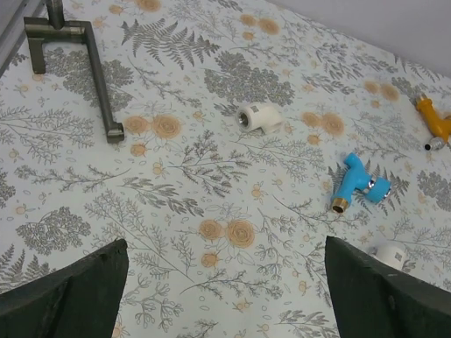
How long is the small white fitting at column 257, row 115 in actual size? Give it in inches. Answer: 2.8
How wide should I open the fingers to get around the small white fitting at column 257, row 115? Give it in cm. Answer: 3.6
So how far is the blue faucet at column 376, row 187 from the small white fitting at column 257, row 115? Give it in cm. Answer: 20.7
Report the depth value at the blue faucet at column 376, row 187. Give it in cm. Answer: 50.8
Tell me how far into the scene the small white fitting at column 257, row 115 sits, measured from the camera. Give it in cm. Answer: 48.8
